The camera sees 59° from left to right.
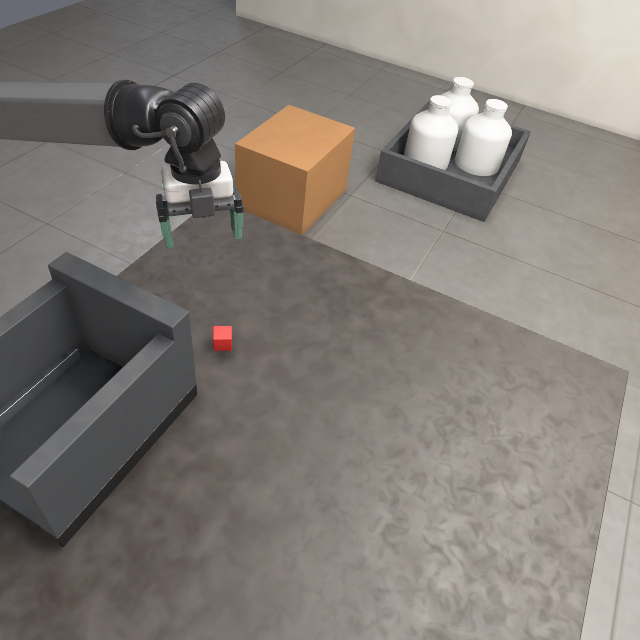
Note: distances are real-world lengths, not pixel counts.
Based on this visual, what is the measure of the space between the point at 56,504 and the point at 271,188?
194.3 cm

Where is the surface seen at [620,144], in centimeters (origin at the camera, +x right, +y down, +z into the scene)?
(186.8, -109.1, 351.1)

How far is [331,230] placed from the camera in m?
2.63

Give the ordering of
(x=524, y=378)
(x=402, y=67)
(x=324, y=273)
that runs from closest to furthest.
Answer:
(x=524, y=378) < (x=324, y=273) < (x=402, y=67)

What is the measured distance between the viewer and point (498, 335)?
1158 mm

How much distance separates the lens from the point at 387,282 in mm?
1236

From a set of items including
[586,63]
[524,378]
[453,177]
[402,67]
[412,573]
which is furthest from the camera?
[402,67]

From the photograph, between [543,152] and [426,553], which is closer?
[426,553]

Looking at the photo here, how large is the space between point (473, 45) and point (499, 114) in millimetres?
1209

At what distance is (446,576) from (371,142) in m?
2.79

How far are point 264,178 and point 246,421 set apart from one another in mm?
1710

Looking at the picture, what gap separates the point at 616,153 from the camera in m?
3.42

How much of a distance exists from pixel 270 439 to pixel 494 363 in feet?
1.54

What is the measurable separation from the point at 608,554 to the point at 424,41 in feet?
11.01

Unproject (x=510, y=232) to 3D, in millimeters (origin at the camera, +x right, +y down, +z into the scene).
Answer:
(930, -427, 2759)

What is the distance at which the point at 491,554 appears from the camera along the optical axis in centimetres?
84.3

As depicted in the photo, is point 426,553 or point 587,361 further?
point 587,361

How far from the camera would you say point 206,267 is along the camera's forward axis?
1.21m

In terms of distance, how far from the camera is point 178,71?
11.845 feet

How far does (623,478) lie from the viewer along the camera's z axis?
1870 mm

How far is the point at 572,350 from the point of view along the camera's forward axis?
1.15m

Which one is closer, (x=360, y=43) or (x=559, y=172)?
(x=559, y=172)

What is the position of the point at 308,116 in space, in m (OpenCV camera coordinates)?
(-0.054, -0.958, 2.658)
